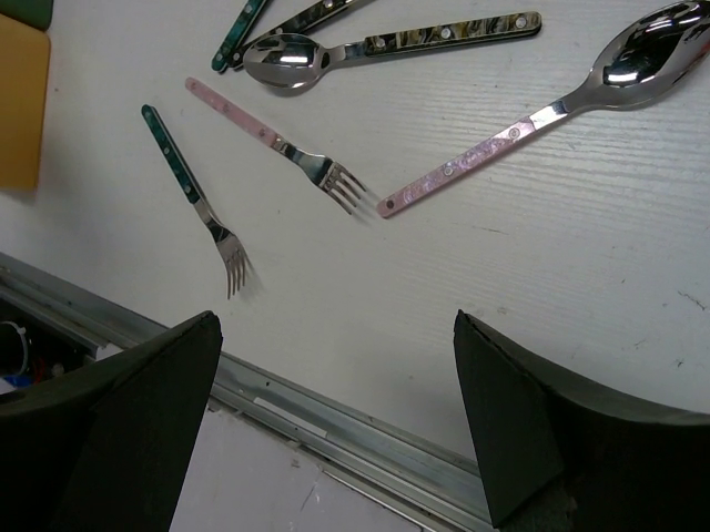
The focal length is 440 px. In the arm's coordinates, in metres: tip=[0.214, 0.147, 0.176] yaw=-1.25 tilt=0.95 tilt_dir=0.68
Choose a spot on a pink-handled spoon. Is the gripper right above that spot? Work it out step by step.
Pink-handled spoon: at (521, 126)
Where the gripper would land: (454, 293)
Gap right in the image ~ 0.043 m
Gap up in the image ~ 0.105 m
Image right, in the arm's axes = (cos(yaw), sin(yaw)) = (cos(-1.25), sin(-1.25)) = (0.315, -0.949)
Image up, in the arm's axes = (-sin(yaw), cos(yaw)) = (0.949, 0.315)
Move = gap right * image right + gap up * image up = 0.043 * (0.315, -0.949) + 0.105 * (0.949, 0.315) = (0.113, -0.008) m
New position = tip + move = (0.214, 0.147) + (0.113, -0.008) = (0.327, 0.139) m
Length of the move = sqrt(0.113**2 + (-0.008)**2) = 0.113 m
Lined up (within 0.02 m)? 0.113 >= 0.02, so no
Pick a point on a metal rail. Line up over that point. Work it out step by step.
Metal rail: at (334, 405)
Where the gripper would land: (454, 293)
Gap right in the image ~ -0.099 m
Gap up in the image ~ -0.094 m
Image right, in the arm's axes = (cos(yaw), sin(yaw)) = (cos(-1.25), sin(-1.25)) = (0.315, -0.949)
Image up, in the arm's axes = (-sin(yaw), cos(yaw)) = (0.949, 0.315)
Move = gap right * image right + gap up * image up = -0.099 * (0.315, -0.949) + (-0.094) * (0.949, 0.315) = (-0.120, 0.064) m
New position = tip + move = (0.214, 0.147) + (-0.120, 0.064) = (0.094, 0.211) m
Length of the move = sqrt((-0.120)**2 + 0.064**2) = 0.136 m
Lined up before the move (within 0.02 m)? 0.136 >= 0.02, so no
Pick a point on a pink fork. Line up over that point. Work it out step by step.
Pink fork: at (279, 145)
Where the gripper would land: (454, 293)
Gap right in the image ~ -0.140 m
Gap up in the image ~ 0.115 m
Image right, in the arm's axes = (cos(yaw), sin(yaw)) = (cos(-1.25), sin(-1.25)) = (0.315, -0.949)
Image up, in the arm's axes = (-sin(yaw), cos(yaw)) = (0.949, 0.315)
Move = gap right * image right + gap up * image up = -0.140 * (0.315, -0.949) + 0.115 * (0.949, 0.315) = (0.065, 0.169) m
New position = tip + move = (0.214, 0.147) + (0.065, 0.169) = (0.279, 0.316) m
Length of the move = sqrt(0.065**2 + 0.169**2) = 0.181 m
Lined up before the move (within 0.02 m)? 0.181 >= 0.02, so no
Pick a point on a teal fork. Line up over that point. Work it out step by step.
Teal fork: at (190, 188)
Where the gripper would land: (454, 293)
Gap right in the image ~ -0.235 m
Gap up in the image ~ 0.086 m
Image right, in the arm's axes = (cos(yaw), sin(yaw)) = (cos(-1.25), sin(-1.25)) = (0.315, -0.949)
Image up, in the arm's axes = (-sin(yaw), cos(yaw)) = (0.949, 0.315)
Move = gap right * image right + gap up * image up = -0.235 * (0.315, -0.949) + 0.086 * (0.949, 0.315) = (0.008, 0.250) m
New position = tip + move = (0.214, 0.147) + (0.008, 0.250) = (0.222, 0.397) m
Length of the move = sqrt(0.008**2 + 0.250**2) = 0.250 m
Lined up before the move (within 0.02 m)? 0.250 >= 0.02, so no
